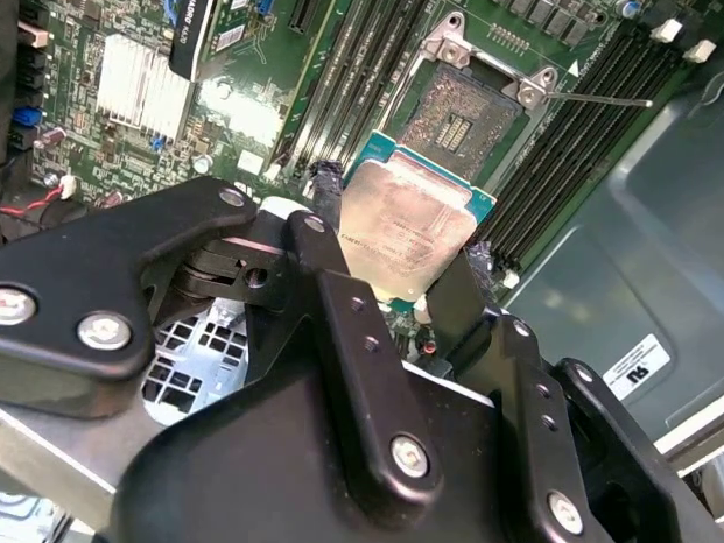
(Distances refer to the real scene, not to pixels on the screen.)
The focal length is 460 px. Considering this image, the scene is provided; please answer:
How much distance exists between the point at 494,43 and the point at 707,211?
123mm

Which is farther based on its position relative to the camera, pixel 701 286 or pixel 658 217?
pixel 658 217

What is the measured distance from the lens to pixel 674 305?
0.191m

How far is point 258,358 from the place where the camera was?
10.1 centimetres

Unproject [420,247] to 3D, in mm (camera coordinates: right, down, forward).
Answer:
(18, -8, 147)

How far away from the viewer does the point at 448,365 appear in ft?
0.446

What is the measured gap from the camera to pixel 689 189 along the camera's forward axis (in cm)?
21.0

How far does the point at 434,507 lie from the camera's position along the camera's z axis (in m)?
0.065

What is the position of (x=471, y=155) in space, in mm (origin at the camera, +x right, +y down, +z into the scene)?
(61, -65, 257)

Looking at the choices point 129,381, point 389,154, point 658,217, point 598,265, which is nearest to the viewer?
point 129,381

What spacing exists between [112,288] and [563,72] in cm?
24.0

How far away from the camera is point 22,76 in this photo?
238 millimetres

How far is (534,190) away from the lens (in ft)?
0.873

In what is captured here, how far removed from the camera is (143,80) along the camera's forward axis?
236mm

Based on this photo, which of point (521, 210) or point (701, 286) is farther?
point (521, 210)

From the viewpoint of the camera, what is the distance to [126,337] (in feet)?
0.199

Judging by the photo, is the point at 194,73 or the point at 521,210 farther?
the point at 521,210

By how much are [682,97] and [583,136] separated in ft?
0.162

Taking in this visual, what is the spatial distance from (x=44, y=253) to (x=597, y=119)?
0.846ft

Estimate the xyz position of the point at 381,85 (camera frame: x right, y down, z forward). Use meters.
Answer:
(0.010, -0.096, 0.238)

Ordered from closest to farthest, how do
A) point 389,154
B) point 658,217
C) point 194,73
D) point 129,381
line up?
1. point 129,381
2. point 389,154
3. point 194,73
4. point 658,217

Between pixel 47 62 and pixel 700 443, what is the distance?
0.343m
